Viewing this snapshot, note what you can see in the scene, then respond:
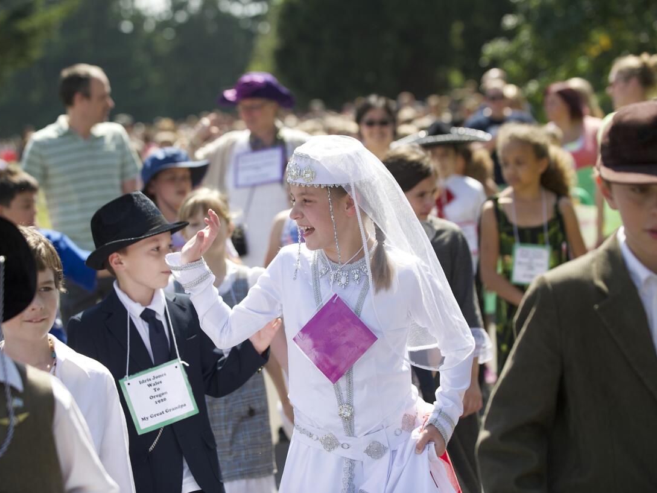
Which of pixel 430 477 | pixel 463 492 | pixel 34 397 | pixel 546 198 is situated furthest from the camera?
pixel 546 198

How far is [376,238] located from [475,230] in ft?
11.2

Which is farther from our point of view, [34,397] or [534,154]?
[534,154]

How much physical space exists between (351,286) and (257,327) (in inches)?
17.1

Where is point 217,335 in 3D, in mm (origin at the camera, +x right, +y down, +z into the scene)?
(-438, 352, 3818)

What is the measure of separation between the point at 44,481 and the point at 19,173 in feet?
14.7

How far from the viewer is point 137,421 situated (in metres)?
4.06

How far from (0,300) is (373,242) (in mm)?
1637

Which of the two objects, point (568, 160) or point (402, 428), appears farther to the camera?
point (568, 160)

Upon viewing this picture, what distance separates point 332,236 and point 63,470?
151 cm

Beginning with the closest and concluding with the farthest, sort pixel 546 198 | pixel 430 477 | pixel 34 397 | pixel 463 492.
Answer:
pixel 34 397 < pixel 430 477 < pixel 463 492 < pixel 546 198

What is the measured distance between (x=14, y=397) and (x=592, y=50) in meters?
14.3

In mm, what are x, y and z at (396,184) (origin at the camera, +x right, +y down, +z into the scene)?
(268, -244, 3845)

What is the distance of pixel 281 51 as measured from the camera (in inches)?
1895

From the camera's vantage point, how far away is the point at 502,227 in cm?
637

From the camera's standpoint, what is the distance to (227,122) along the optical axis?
2181cm

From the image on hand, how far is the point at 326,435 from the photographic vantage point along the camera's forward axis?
11.9ft

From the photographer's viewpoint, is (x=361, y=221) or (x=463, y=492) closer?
(x=361, y=221)

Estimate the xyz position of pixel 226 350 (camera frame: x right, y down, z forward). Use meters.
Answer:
(-0.45, 0.46, 4.29)

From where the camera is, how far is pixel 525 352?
8.80 feet

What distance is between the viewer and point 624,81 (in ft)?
26.1

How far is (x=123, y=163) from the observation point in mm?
7751

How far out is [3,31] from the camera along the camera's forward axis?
4529cm
